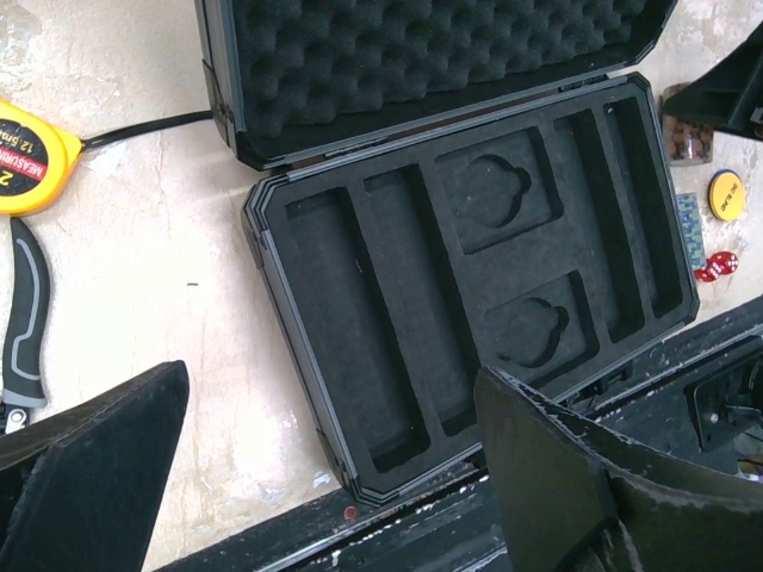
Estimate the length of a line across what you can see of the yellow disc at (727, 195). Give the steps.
Physical size ≈ 4.9 cm
Edge pixels: (727, 171), (727, 219)
Size in the image = 219 − 171 = 48 px
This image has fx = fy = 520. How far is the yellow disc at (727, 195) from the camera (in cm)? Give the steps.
Depth = focal length × physical size ÷ size in the image = 520 × 4.9 ÷ 48 = 53.1 cm
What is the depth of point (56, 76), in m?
0.291
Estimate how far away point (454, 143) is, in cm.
33.4
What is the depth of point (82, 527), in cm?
9.0
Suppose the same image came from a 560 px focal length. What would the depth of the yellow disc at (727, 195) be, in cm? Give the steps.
Depth = focal length × physical size ÷ size in the image = 560 × 4.9 ÷ 48 = 57.2 cm
